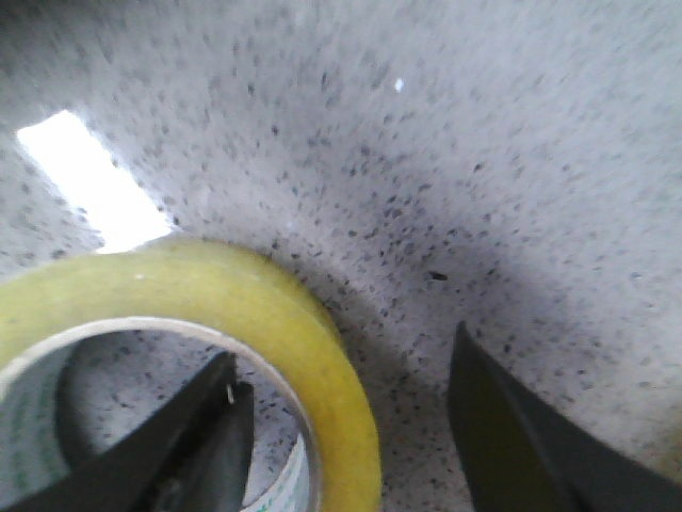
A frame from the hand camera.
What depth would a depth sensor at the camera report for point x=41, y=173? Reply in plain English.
Relative to the camera, point x=41, y=173 sits at a depth of 15.6 cm.
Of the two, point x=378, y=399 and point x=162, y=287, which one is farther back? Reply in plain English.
In this photo, of point x=378, y=399 and point x=162, y=287, the more distant one is point x=378, y=399.
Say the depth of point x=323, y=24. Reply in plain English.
In this image, the depth of point x=323, y=24 is roughly 16.2 cm.
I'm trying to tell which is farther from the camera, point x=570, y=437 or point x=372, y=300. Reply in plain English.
In this photo, of point x=570, y=437 and point x=372, y=300, the more distant one is point x=372, y=300.
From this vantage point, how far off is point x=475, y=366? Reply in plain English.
The depth at point x=475, y=366 is 10.0 cm.
